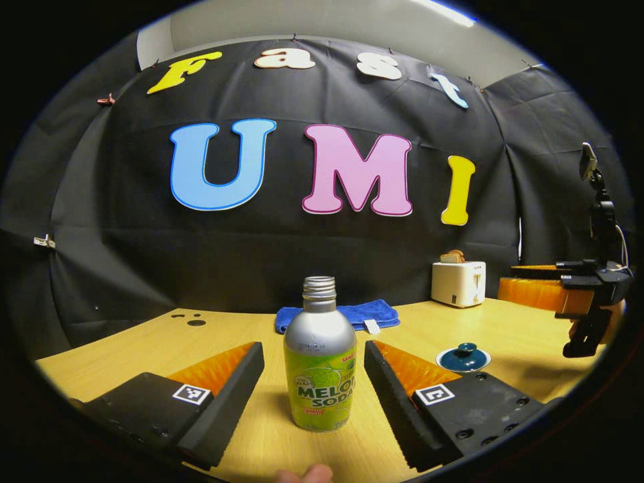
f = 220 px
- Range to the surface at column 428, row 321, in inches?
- approx. 17.7 inches
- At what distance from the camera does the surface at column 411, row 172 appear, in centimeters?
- approx. 60.5 centimeters
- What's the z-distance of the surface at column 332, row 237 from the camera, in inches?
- approx. 21.2 inches
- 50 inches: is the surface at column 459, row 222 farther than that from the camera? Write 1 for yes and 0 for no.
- 0
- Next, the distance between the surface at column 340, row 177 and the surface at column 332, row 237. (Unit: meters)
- approx. 0.173 meters
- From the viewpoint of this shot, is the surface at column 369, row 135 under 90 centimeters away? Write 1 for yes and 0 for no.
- 1
